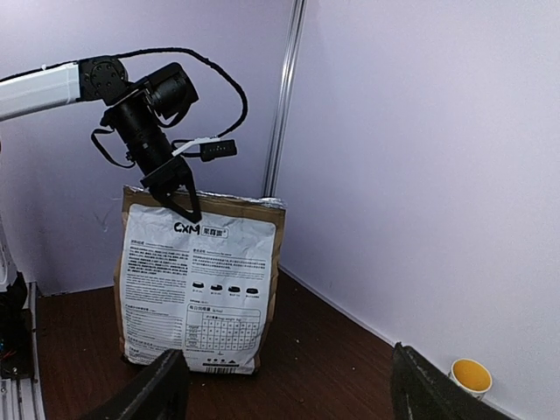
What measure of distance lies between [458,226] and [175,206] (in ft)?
1.754

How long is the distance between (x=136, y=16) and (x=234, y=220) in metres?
0.552

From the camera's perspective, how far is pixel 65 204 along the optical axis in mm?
581

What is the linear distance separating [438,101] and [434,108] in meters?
0.017

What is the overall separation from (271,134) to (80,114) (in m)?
0.568

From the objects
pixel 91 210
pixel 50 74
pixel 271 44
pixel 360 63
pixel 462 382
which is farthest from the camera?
pixel 271 44

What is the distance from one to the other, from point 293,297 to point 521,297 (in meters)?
0.563

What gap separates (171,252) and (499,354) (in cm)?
66.8

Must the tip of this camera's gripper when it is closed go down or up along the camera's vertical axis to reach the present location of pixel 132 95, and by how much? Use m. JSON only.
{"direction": "up", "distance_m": 0.205}

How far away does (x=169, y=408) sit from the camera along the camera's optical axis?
7.7 cm

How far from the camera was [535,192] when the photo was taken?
16.23 inches

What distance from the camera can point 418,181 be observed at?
0.602 m

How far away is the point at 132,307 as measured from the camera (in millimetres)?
405

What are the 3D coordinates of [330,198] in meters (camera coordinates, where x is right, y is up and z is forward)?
(0.124, 0.026, 0.794)

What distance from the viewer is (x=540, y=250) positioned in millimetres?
408

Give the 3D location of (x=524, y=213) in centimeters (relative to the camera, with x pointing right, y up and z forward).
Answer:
(45.3, -1.1, 43.2)

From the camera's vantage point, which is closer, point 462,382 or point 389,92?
point 462,382

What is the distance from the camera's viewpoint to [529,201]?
0.423 m

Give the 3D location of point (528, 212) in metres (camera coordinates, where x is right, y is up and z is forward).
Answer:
(0.459, -0.008, 0.425)

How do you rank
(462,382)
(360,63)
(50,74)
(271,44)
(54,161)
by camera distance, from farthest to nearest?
1. (271,44)
2. (360,63)
3. (54,161)
4. (462,382)
5. (50,74)

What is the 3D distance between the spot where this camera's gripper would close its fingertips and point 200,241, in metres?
0.371

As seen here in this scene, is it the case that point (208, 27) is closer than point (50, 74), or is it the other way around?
point (50, 74)

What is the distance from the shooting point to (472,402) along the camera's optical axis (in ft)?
0.166

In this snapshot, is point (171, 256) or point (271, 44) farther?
point (271, 44)

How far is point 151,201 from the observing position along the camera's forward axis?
41.5cm

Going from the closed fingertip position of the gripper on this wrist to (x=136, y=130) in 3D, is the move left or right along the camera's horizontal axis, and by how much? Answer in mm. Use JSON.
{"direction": "left", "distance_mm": 203}

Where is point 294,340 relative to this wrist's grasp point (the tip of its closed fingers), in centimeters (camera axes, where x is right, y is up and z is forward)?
(2.1, -23.9, 52.1)
